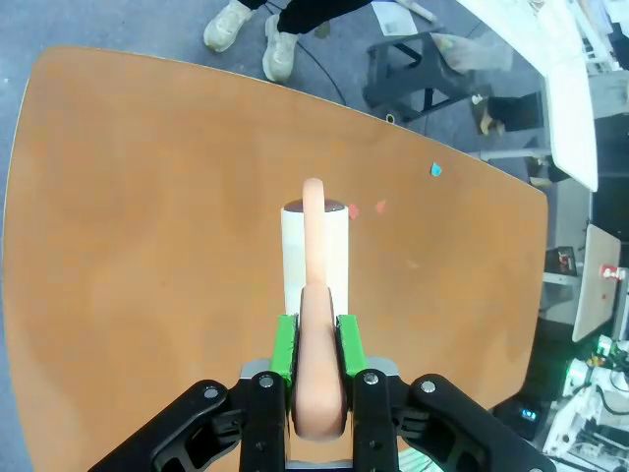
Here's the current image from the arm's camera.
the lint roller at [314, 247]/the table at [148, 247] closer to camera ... The lint roller
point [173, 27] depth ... 1044 mm
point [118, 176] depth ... 336 mm
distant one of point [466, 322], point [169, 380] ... Point [466, 322]
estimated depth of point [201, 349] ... 397 mm
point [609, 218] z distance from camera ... 3340 mm
